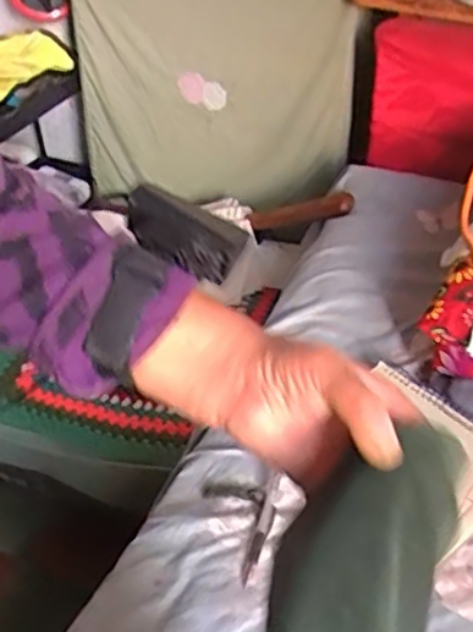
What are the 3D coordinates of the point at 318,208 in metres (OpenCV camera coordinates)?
(0.122, -0.158, 1.091)

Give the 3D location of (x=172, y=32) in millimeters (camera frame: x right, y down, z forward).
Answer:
(-103, -462, 1252)

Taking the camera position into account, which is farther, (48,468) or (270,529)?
(48,468)

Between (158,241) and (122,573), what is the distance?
37.1cm

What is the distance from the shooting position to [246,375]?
37.5cm

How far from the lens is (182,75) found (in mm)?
1286

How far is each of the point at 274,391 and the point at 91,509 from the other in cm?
97.8

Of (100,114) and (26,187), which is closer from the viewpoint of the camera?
(26,187)

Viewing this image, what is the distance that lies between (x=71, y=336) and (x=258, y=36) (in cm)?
95.6

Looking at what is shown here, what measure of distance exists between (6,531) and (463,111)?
1008 millimetres

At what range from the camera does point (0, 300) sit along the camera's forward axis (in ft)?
1.245

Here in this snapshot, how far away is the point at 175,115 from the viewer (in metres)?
1.321

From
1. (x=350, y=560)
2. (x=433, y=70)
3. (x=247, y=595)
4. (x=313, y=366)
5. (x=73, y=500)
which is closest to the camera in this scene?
(x=350, y=560)

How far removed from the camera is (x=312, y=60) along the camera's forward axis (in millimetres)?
1172

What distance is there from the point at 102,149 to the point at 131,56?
0.190 m

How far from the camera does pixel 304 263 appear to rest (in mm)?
1010

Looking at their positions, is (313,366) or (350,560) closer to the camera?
(350,560)

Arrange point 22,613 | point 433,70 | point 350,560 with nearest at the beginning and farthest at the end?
point 350,560 < point 433,70 < point 22,613

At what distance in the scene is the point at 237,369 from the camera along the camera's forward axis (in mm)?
377

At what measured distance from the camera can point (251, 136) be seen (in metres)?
1.278

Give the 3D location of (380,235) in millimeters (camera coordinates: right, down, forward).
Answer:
(195, -108, 984)

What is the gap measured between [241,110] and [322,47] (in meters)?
0.184

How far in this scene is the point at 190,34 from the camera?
1.254 meters
